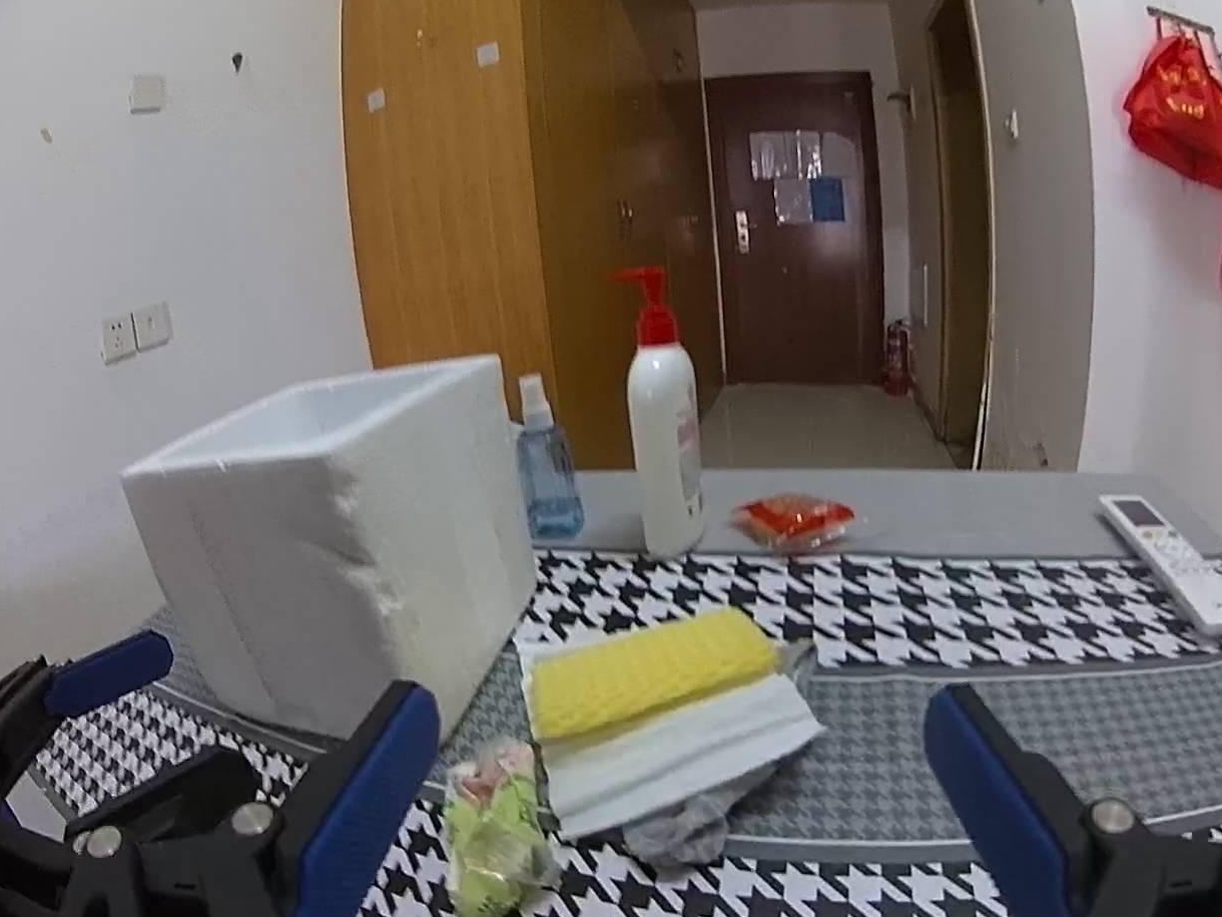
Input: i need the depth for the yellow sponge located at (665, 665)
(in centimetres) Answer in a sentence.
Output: The camera is separated from the yellow sponge located at (665, 665) by 27.8 cm.
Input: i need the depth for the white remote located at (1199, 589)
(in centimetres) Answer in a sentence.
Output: The camera is separated from the white remote located at (1199, 589) by 29.4 cm.
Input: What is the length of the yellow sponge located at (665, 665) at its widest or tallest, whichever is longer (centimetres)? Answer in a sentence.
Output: Tip to tip, the yellow sponge located at (665, 665) measures about 11.4 cm.
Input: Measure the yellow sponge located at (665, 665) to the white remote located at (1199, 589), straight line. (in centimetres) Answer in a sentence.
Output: As the crow flies, the yellow sponge located at (665, 665) to the white remote located at (1199, 589) is 34.9 cm.
